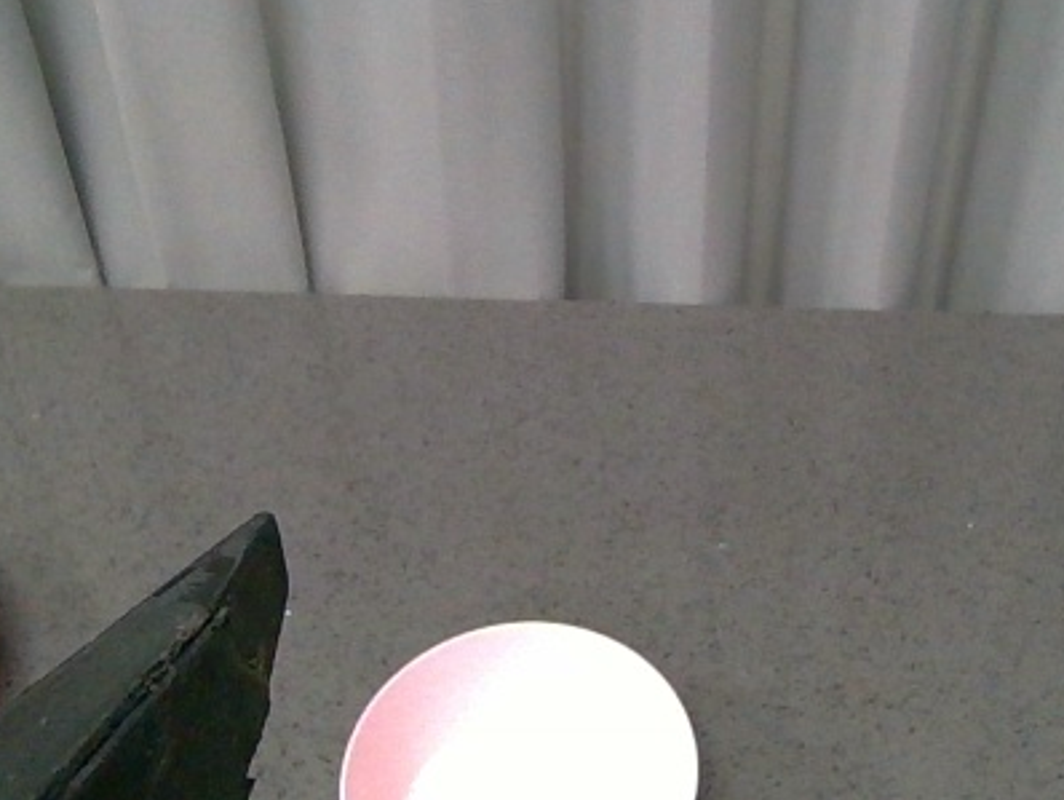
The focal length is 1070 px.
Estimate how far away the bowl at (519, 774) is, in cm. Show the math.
Real size ≈ 12.6 cm
Edges: (340, 775), (699, 775)
Size in the image = 699 - 340 = 359 px
Depth = focal length × real size / size in the image = 1070 × 12.6 / 359 = 37.6 cm
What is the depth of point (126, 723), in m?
0.073
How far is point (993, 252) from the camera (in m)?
0.726
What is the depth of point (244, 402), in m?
0.617
